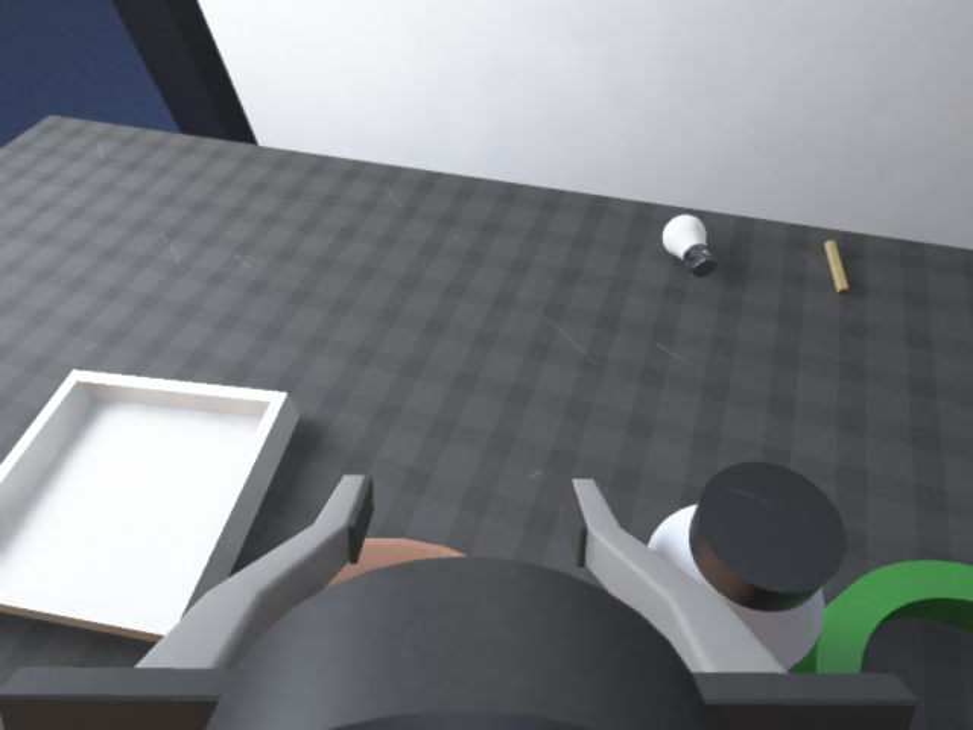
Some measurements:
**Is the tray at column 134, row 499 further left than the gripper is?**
yes

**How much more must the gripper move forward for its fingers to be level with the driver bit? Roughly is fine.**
19 cm

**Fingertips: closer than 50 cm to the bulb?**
yes

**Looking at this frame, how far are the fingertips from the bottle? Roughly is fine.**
7 cm

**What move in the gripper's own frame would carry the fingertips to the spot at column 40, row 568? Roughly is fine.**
left 19 cm / down 8 cm / forward 9 cm

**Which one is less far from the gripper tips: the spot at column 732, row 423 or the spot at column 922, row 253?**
the spot at column 732, row 423

